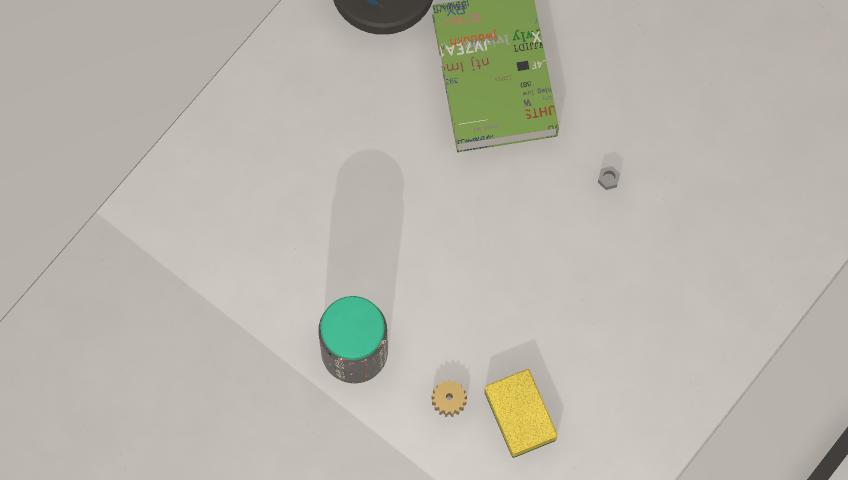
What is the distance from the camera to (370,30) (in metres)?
3.44

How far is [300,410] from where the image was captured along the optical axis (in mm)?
3308

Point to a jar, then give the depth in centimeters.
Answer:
(353, 339), 319.8 centimeters

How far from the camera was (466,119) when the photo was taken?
3.38m

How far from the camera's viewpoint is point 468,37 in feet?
11.19

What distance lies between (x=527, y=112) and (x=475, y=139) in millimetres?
77

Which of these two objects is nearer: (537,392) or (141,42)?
(537,392)

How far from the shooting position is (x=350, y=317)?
3.21 meters

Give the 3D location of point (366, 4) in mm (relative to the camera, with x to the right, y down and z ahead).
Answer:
(-75, -309, 3425)

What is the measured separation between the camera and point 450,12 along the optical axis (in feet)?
11.23

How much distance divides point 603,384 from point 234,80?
628mm

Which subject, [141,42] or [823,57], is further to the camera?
[141,42]

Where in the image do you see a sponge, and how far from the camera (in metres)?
(520,413), 3.277 metres

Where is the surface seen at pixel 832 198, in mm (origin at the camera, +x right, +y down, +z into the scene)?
(530, -54, 3390)

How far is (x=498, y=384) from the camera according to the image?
3.29 metres

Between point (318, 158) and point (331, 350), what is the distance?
1.041 ft

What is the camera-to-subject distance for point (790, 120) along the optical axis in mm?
3420

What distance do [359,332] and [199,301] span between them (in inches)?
10.13
